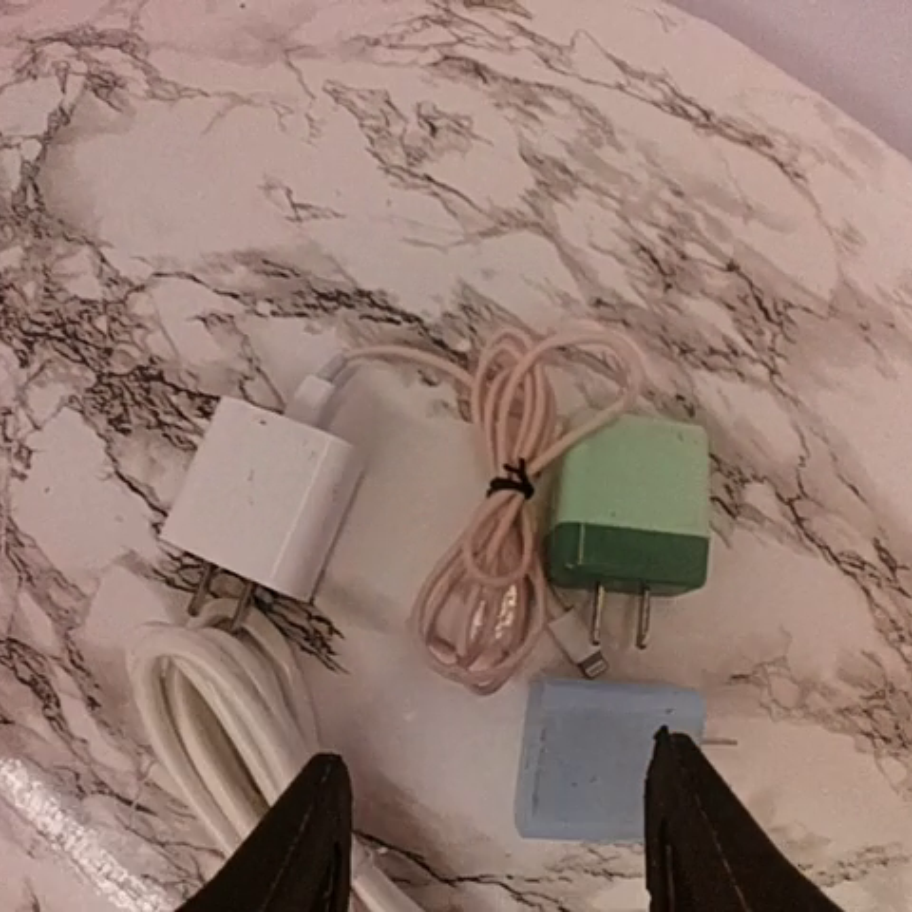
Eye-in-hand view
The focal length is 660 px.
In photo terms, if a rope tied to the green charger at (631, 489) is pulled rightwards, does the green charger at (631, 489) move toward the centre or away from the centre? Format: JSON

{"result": "away from the centre"}

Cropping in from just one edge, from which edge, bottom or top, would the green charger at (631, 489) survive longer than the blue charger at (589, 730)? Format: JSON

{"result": "bottom"}

